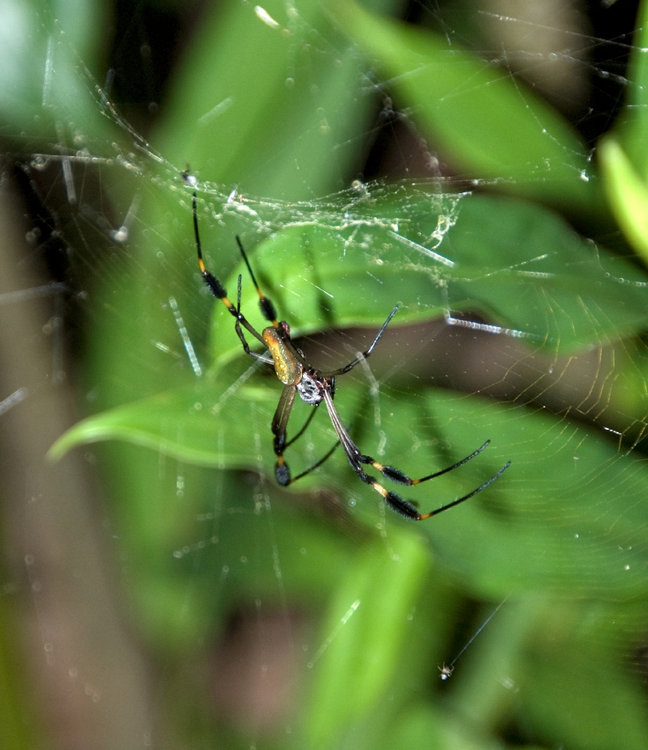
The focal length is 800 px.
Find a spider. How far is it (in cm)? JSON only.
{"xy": [316, 393], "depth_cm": 21.1}
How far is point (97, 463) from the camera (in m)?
0.284
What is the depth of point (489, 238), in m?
0.172
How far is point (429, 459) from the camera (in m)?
0.193
